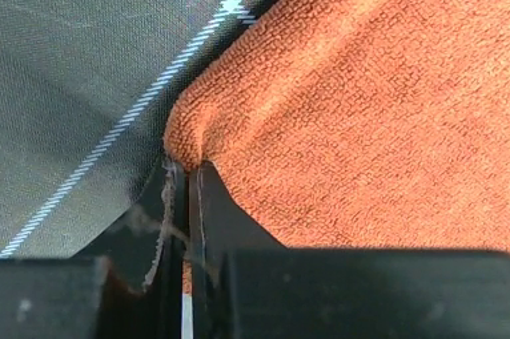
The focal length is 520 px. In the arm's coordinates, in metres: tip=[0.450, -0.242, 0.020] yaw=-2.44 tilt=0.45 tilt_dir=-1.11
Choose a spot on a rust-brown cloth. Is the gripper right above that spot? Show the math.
Rust-brown cloth: pixel (426, 95)
Spot straight below the gripper: (186, 164)
Offset right in the image ≈ 0.067 m
Offset up in the image ≈ 0.021 m
Image right, in the arm's axes = (cos(yaw), sin(yaw)) = (cos(-2.44), sin(-2.44)) = (-0.764, -0.645)
Image up, in the arm's axes = (-sin(yaw), cos(yaw)) = (0.645, -0.764)
Move = offset right * image right + offset up * image up = 0.067 * (-0.764, -0.645) + 0.021 * (0.645, -0.764) = (-0.038, -0.059) m
New position = tip + move = (0.450, -0.242) + (-0.038, -0.059) = (0.412, -0.301) m
Distance to move = sqrt((-0.038)^2 + (-0.059)^2) = 0.070 m
Lined up (within 0.02 m)? 0.070 >= 0.02, so no
